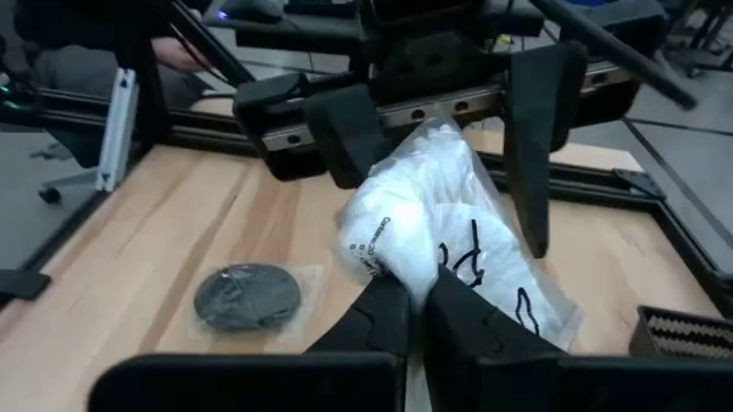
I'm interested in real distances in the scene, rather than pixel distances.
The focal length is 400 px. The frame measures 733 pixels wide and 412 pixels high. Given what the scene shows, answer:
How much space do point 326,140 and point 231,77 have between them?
368 millimetres

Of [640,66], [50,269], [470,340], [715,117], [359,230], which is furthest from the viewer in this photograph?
[715,117]

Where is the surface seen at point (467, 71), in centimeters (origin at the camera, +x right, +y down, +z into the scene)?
(4.6, -6.1, 17.6)

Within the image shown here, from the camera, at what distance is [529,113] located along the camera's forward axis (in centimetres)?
15.1

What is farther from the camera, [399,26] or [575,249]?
[575,249]

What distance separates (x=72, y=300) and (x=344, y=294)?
25.1 cm

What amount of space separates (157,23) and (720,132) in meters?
3.659

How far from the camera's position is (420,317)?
0.290ft

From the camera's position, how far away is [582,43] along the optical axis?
0.157 metres

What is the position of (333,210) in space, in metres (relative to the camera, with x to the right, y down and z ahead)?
(-0.041, 0.005, 0.500)

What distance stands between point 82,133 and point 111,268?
0.268 metres

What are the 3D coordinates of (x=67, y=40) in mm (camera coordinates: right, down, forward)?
(-349, -193, 466)

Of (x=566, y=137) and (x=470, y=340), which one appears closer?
(x=470, y=340)

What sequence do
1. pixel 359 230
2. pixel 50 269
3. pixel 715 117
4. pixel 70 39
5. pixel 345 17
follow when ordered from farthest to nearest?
pixel 715 117, pixel 345 17, pixel 70 39, pixel 50 269, pixel 359 230

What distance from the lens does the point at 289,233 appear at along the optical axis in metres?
0.461

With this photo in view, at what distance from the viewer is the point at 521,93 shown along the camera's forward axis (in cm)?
15.3

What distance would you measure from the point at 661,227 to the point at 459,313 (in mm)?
613

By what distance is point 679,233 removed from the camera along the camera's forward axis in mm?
510

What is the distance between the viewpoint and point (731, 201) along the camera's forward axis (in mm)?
2168

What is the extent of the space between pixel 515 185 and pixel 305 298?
29.1 cm

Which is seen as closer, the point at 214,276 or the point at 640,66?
the point at 640,66

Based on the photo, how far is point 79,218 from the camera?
0.441 meters

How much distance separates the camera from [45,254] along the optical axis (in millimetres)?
401
